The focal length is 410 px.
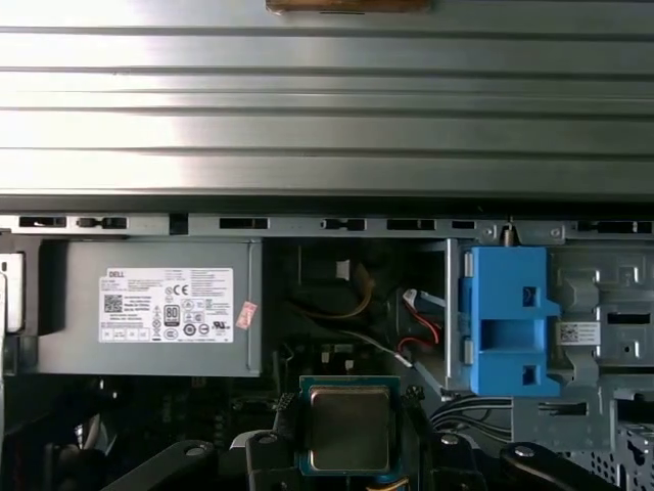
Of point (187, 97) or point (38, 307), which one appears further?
point (187, 97)

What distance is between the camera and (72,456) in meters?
0.266

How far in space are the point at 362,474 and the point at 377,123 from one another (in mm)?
322

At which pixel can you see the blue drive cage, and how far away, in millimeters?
(507, 318), 219 millimeters

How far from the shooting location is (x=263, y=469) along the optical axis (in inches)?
3.71

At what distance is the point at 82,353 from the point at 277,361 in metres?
0.165

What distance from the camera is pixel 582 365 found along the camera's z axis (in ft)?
0.729

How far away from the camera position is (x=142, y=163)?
0.393m

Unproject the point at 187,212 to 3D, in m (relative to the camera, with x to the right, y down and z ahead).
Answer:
(-0.076, -0.021, 0.223)

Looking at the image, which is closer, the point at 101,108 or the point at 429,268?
the point at 429,268

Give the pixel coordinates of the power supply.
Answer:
[154,306]

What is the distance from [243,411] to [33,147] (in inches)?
12.93

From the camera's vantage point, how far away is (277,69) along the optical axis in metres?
0.394

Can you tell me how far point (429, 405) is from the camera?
0.376 m

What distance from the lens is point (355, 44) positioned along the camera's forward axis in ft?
1.296

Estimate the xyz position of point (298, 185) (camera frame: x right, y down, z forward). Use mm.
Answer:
(-26, -63, 391)

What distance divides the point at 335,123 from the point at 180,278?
233 mm

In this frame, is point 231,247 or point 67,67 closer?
point 231,247

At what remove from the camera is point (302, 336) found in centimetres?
37.9
